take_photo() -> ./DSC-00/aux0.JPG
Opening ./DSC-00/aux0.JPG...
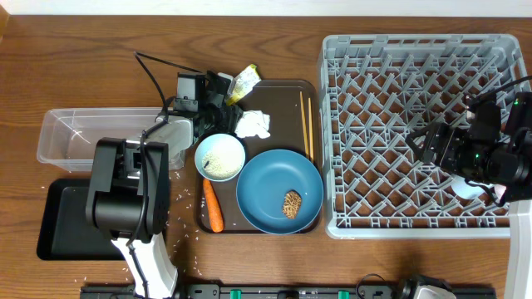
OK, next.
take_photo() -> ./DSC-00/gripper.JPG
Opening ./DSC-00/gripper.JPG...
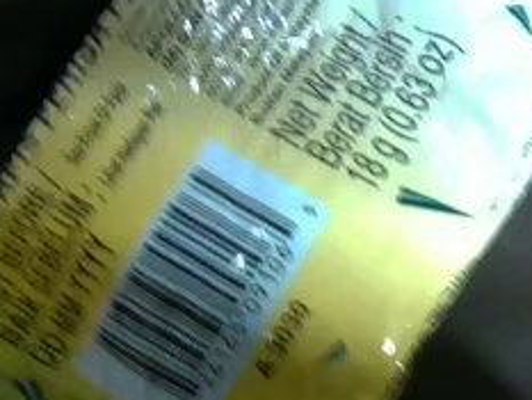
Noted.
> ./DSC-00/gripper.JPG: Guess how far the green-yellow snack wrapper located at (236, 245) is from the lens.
8.6 centimeters.
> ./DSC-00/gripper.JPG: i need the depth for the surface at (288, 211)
8.5 centimeters.
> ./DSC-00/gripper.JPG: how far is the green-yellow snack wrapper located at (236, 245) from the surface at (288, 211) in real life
0.7 centimeters.
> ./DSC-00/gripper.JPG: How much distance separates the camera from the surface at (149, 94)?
9.0 centimeters.
